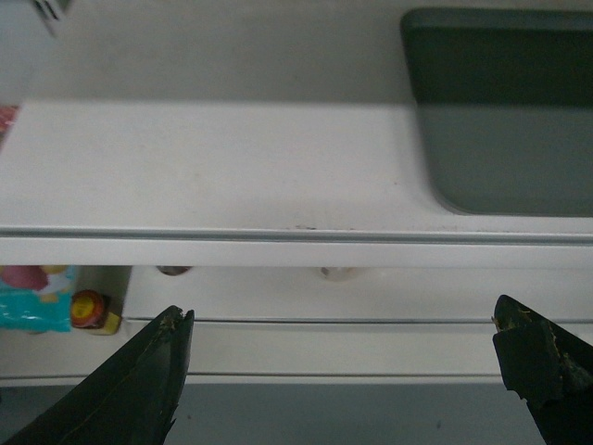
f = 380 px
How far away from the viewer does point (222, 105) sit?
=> It's roughly 33.6cm from the lens.
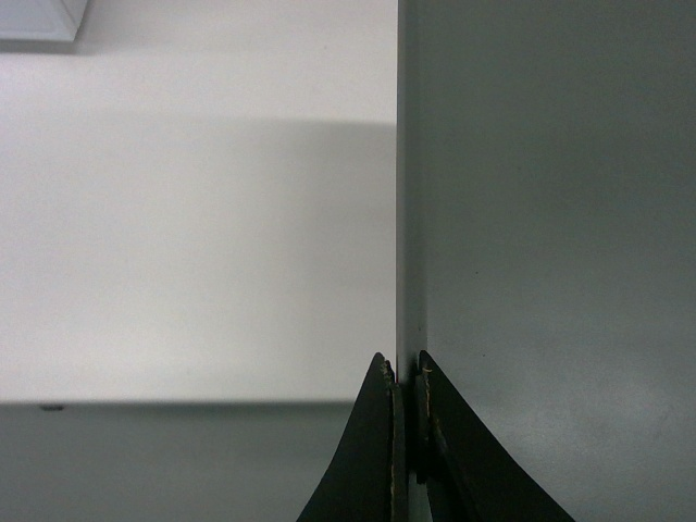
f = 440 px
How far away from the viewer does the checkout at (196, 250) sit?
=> It's roughly 26.5cm from the lens.
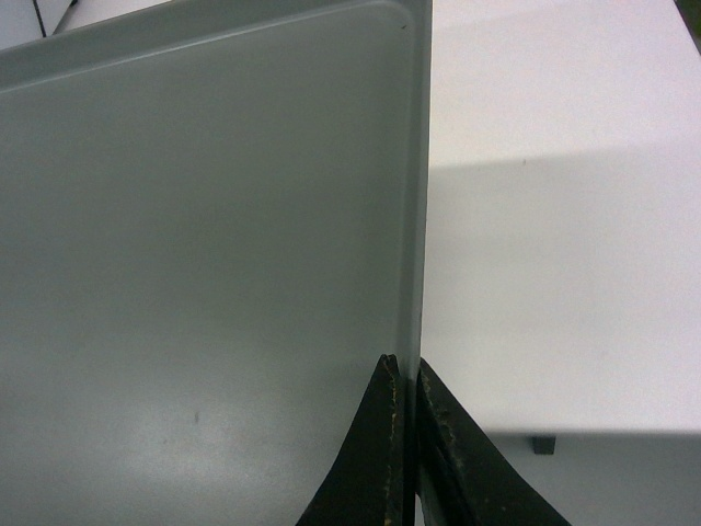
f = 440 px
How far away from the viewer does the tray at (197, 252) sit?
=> It's roughly 13.9cm from the lens.
